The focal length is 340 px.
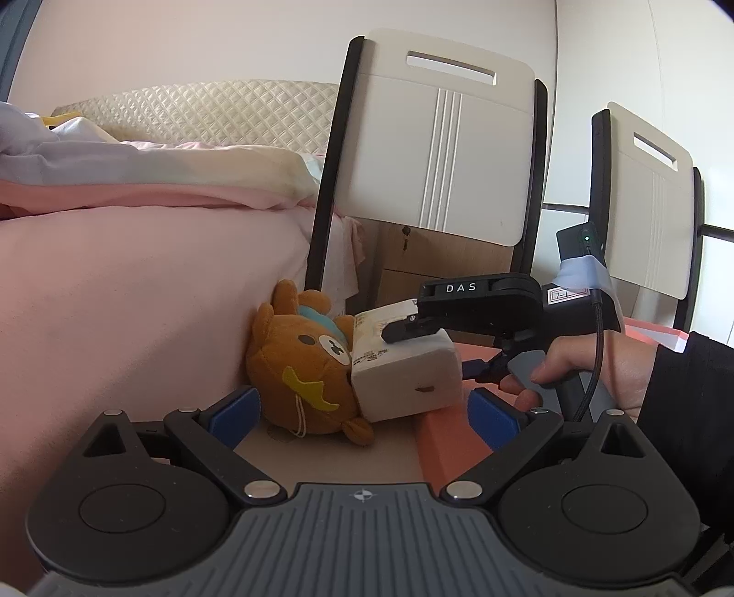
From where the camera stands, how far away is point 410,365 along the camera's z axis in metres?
0.26

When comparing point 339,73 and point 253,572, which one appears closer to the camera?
point 253,572

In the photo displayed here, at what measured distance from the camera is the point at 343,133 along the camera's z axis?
1.495 ft

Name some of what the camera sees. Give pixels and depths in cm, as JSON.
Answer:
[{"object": "orange box", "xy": [450, 441], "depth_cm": 24.2}, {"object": "white tissue pack", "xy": [408, 381], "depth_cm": 26.5}, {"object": "pink-covered bed", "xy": [138, 285], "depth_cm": 14.8}, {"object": "brown plush bear", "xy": [303, 363], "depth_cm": 24.6}]

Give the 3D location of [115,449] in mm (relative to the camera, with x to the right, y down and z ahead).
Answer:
(-72, 41, 74)

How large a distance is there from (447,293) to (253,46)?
151.1cm

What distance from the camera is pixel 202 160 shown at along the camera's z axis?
324 millimetres

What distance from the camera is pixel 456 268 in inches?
38.31

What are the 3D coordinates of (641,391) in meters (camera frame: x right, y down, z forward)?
(0.148, 0.044, 0.133)

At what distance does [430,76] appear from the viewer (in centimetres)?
43.9

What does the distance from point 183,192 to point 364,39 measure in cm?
38.2

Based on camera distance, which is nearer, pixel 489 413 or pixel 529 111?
pixel 489 413

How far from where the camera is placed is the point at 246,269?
0.27m

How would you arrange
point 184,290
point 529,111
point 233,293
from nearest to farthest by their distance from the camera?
point 184,290 < point 233,293 < point 529,111

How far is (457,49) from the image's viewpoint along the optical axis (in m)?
0.43

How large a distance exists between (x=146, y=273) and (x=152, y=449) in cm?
11.3

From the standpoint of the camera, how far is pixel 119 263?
144 millimetres

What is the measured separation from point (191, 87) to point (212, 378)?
1461 millimetres
